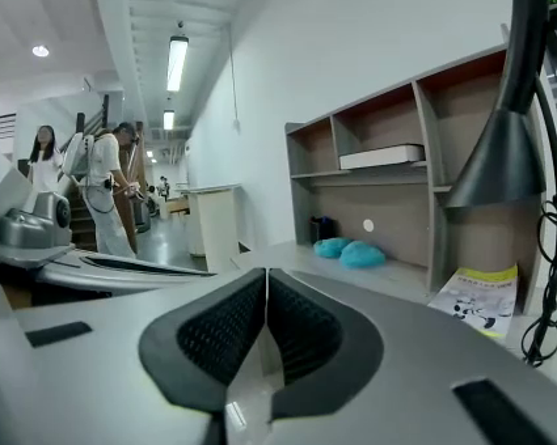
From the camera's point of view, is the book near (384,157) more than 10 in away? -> yes
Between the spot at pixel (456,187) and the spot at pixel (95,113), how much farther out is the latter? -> roughly 126.0 in
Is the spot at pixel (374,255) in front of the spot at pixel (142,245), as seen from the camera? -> yes
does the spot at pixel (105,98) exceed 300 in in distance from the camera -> no
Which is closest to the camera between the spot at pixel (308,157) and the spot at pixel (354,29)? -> the spot at pixel (354,29)
